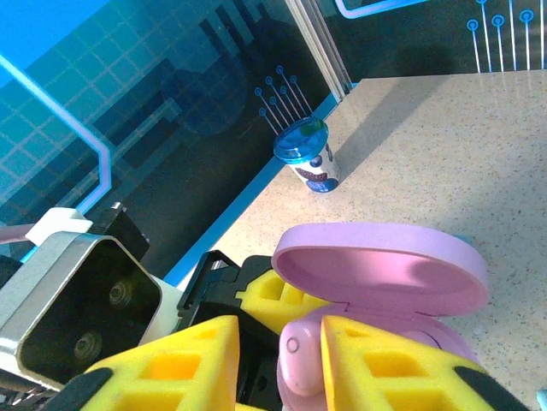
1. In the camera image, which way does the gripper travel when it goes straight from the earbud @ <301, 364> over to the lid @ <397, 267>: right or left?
right
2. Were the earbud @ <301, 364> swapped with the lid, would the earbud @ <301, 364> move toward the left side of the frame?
no
